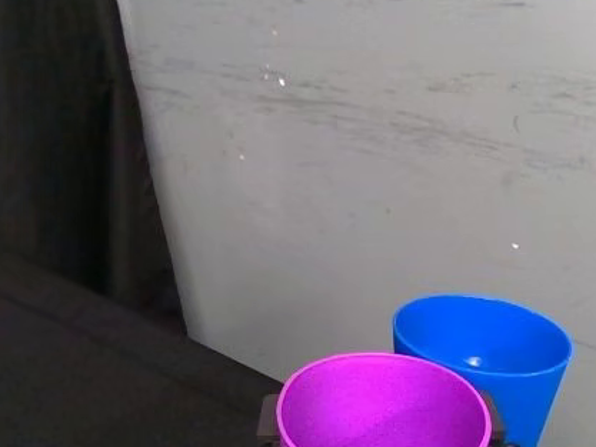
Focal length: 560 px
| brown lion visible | no |
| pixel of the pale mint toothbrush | no pale mint toothbrush in this image |
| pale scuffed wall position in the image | (452,103) |
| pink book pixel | not in this picture |
